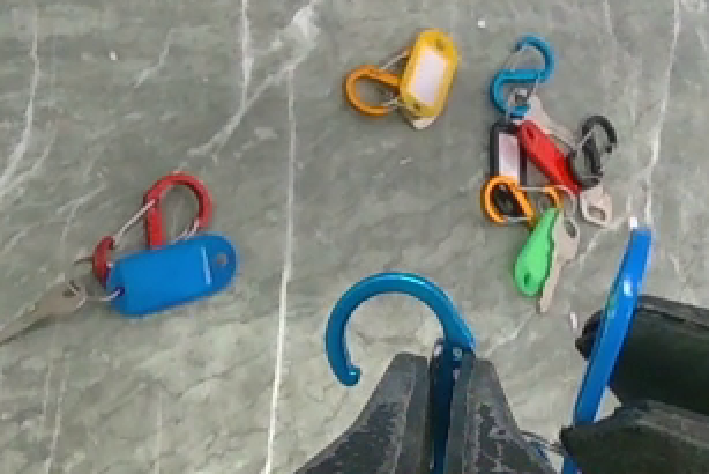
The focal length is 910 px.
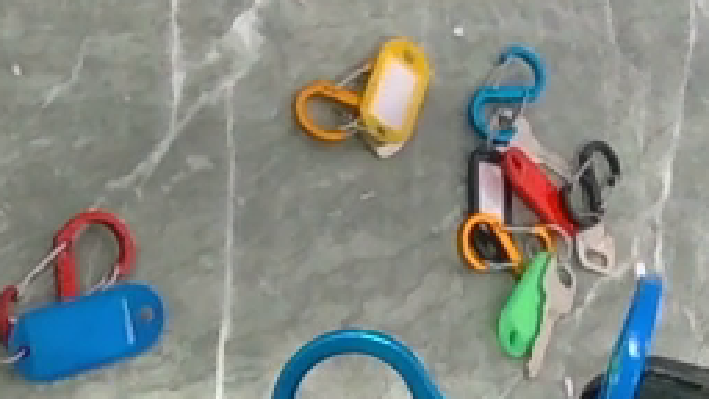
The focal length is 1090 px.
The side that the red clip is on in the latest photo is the right.
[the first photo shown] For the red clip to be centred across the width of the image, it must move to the left.
